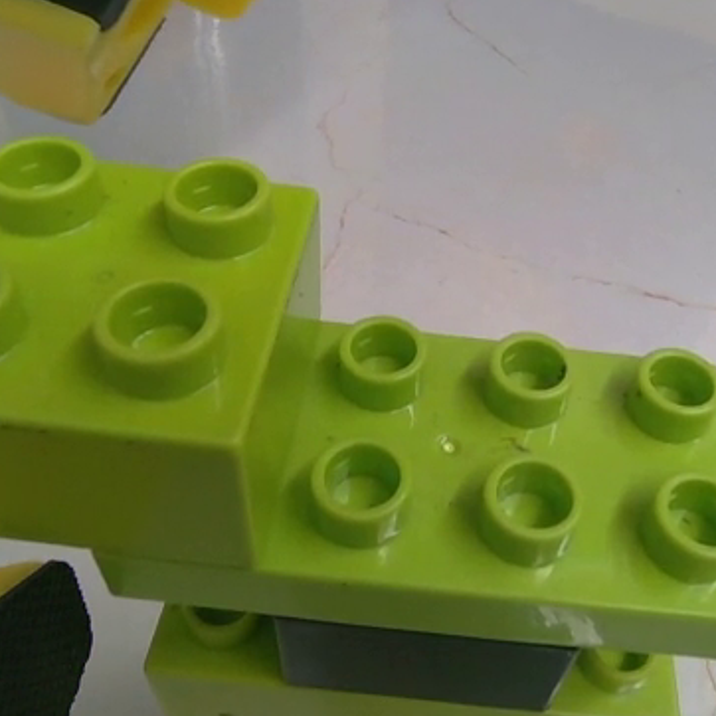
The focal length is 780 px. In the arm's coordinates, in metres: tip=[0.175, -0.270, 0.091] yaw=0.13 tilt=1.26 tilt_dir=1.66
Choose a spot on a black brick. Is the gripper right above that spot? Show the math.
Black brick: pixel (410, 661)
Where the gripper would land: (463, 602)
Gap right in the picture: about -0.006 m
Gap up in the picture: about -0.008 m
Picture right, in the arm's axes = (cos(yaw), sin(yaw)) = (cos(0.13), sin(0.13)) = (0.992, 0.130)
Picture up, in the arm's axes = (-sin(yaw), cos(yaw)) = (-0.130, 0.992)
Move = gap right * picture right + gap up * picture up = -0.006 * (0.992, 0.130) + (-0.008) * (-0.130, 0.992) = (-0.005, -0.009) m
Target = tip + move = (0.175, -0.270) + (-0.005, -0.009) = (0.170, -0.279) m
Length of the move = sqrt((-0.005)^2 + (-0.009)^2) = 0.010 m
Lined up (within 0.02 m)? 0.010 < 0.02, so yes
